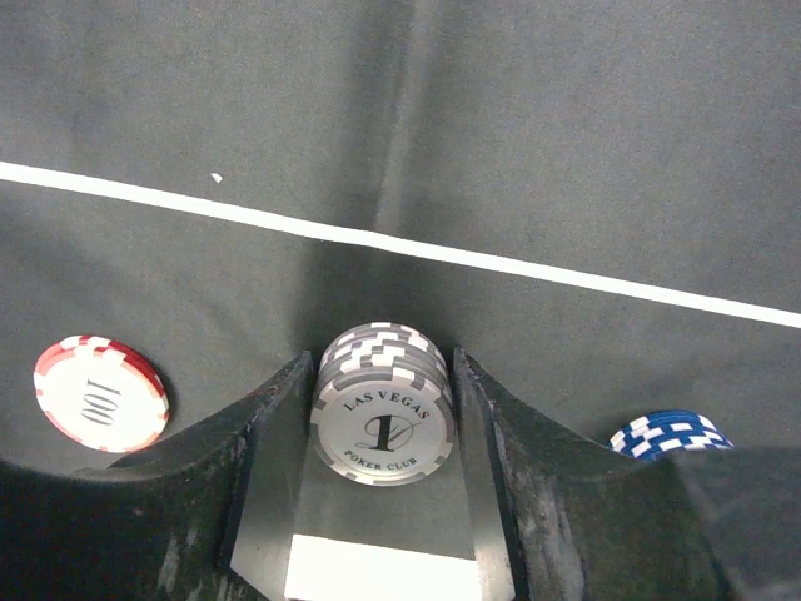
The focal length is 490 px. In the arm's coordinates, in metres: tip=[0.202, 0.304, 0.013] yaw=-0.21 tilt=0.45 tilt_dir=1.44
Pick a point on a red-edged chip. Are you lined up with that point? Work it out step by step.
Red-edged chip: pixel (102, 393)
Spot straight below the gripper: (383, 368)
Offset right in the picture ≈ -0.087 m
Offset up in the picture ≈ -0.007 m
Picture right, in the arm's axes = (cos(yaw), sin(yaw)) = (cos(-0.21), sin(-0.21)) = (0.978, -0.208)
Picture up, in the arm's axes = (-sin(yaw), cos(yaw)) = (0.208, 0.978)
Move = offset right × picture right + offset up × picture up = -0.087 × (0.978, -0.208) + (-0.007) × (0.208, 0.978) = (-0.087, 0.011) m
Target = tip + move = (0.202, 0.304) + (-0.087, 0.011) = (0.115, 0.315) m
Length of the move = √((-0.087)² + 0.011²) = 0.088 m
Lined up (within 0.02 m)? 0.088 ≥ 0.02, so no
